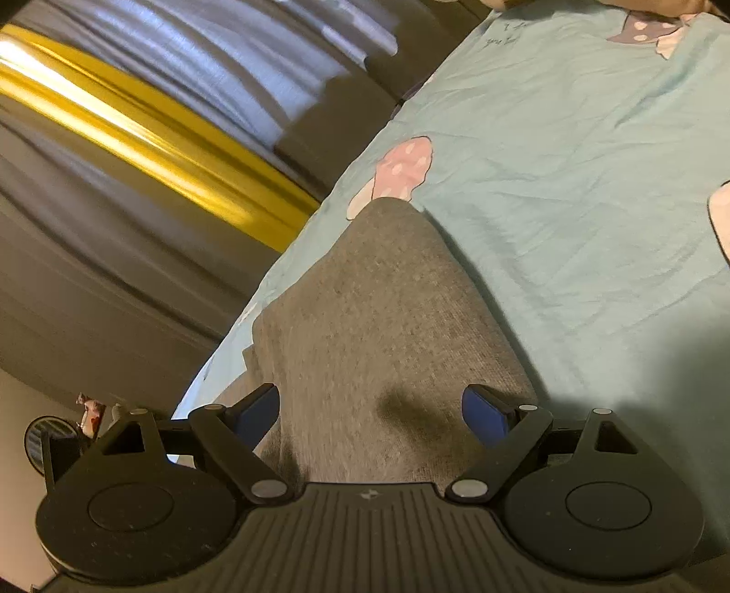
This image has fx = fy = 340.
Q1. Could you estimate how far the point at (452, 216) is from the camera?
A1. About 25.7 cm

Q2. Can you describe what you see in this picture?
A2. A black gripper is in front of a piece of grey-brown cloth lying on a patterned bed, with a dark curtain bearing a shiny yellow band on the left.

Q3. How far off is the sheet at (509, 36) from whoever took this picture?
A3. About 28.9 cm

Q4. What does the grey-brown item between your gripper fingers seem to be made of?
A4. Soft fabric

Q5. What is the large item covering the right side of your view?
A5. It is a light blue bed sheet with printed patterns on it.

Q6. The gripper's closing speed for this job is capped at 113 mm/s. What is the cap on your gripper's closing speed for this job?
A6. 113 mm/s

